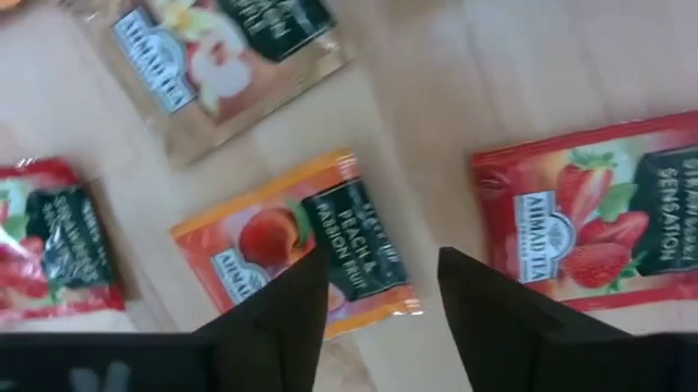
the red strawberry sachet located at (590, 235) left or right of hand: right
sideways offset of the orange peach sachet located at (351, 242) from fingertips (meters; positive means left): +0.010
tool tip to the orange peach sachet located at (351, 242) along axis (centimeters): 1.8
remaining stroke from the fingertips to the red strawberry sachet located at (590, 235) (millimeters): 7
